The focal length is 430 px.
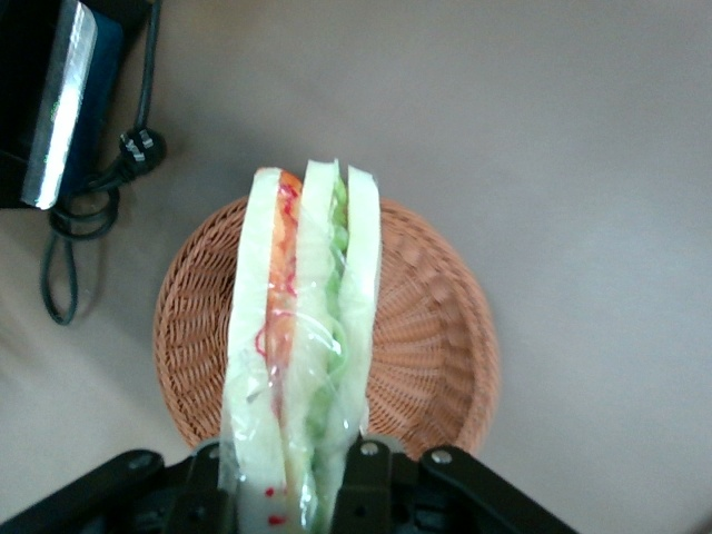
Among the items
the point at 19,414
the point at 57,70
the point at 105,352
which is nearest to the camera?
the point at 57,70

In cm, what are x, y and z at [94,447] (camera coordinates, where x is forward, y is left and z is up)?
(45.5, 28.2, -18.6)

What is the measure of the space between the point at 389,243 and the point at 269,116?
5.96 inches

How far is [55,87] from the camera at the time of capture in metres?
0.296

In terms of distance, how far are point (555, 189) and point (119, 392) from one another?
455 mm

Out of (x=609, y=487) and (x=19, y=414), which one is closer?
(x=609, y=487)

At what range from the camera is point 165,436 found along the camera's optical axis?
0.439 meters

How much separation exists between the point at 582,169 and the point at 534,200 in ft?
0.139

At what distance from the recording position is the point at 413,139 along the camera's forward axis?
1.168ft

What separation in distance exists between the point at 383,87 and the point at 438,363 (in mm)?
238

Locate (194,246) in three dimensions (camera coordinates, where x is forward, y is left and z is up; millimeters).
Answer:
(346, 133, 21)

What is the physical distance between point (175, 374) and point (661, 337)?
408 mm

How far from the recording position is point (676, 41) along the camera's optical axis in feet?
1.035

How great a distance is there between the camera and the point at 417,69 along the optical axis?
1.143 feet

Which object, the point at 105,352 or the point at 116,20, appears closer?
the point at 116,20

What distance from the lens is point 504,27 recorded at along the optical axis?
13.12 inches

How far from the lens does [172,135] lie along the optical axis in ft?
1.266

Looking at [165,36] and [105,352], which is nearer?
[165,36]

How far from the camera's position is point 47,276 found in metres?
0.428

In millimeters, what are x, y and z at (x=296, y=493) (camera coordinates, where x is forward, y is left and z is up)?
(105, 15, -54)

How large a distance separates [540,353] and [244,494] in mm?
320

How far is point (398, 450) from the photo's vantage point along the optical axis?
0.404 feet

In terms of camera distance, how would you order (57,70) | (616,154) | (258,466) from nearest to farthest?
(258,466) → (57,70) → (616,154)
